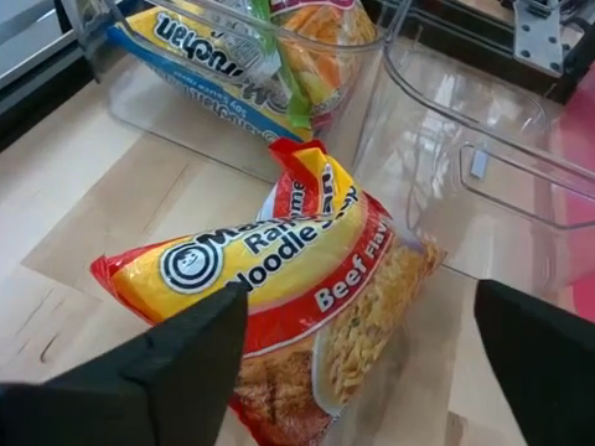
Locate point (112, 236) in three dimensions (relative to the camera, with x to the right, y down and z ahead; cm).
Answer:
(-9.5, 0.7, 21.4)

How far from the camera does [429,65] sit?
36.2 centimetres

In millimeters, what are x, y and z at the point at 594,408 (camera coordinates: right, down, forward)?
(49, 31, 62)

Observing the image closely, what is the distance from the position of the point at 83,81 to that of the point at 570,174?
28.1cm

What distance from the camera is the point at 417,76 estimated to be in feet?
1.15

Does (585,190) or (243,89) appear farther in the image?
(243,89)

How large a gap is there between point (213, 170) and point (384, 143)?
0.348 ft

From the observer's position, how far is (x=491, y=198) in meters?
0.19

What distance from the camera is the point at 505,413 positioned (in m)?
0.20

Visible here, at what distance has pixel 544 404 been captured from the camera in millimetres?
74

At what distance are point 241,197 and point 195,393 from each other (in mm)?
174

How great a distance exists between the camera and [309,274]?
0.501ft

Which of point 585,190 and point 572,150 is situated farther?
point 572,150

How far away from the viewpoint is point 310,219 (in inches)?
6.31

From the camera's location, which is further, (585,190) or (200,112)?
(200,112)

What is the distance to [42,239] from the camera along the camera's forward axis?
207 millimetres

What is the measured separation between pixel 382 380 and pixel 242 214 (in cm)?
11.8

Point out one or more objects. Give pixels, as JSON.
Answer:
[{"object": "clear plastic bin", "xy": [470, 136]}]
